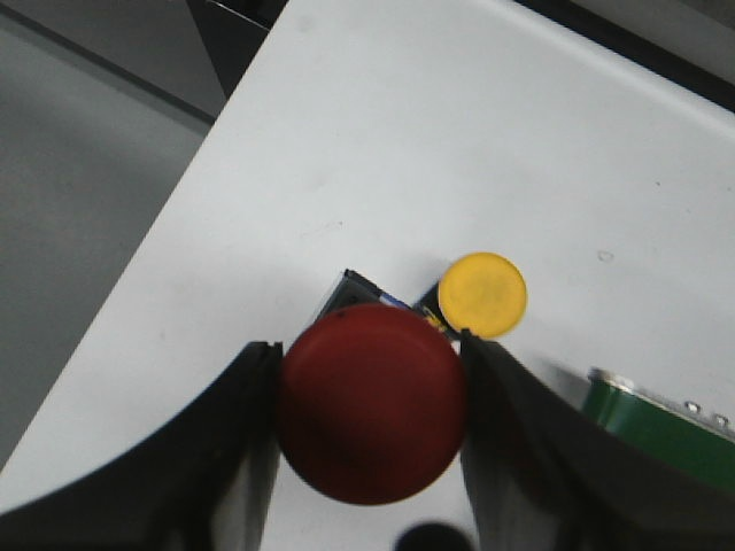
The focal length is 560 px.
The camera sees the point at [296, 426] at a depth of 11.0 centimeters.
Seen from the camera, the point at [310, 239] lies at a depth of 31.4 centimeters.
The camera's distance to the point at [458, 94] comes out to 33.3 centimeters.
